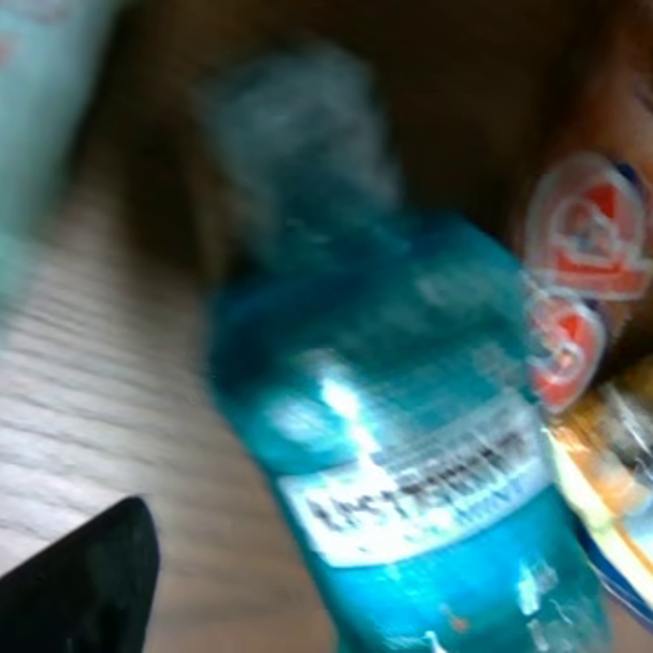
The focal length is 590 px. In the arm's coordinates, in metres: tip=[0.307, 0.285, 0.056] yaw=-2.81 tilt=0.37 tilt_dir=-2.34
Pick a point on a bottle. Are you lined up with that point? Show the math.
Bottle: at (372, 392)
Spot straight below the gripper: (355, 466)
Error right in the picture ≈ 0.004 m
Error up in the picture ≈ 0.015 m
Picture right, in the arm's axes = (cos(yaw), sin(yaw)) = (cos(-2.81), sin(-2.81)) = (-0.946, -0.326)
Picture up, in the arm's axes = (-sin(yaw), cos(yaw)) = (0.326, -0.946)
Move = error right × picture right + error up × picture up = 0.004 × (-0.946, -0.326) + 0.015 × (0.326, -0.946) = (0.001, -0.015) m
New position = tip + move = (0.307, 0.285) + (0.001, -0.015) = (0.308, 0.270) m
Length of the move = √(0.001² + (-0.015)²) = 0.015 m
Lined up (within 0.02 m)? 0.015 < 0.02, so yes
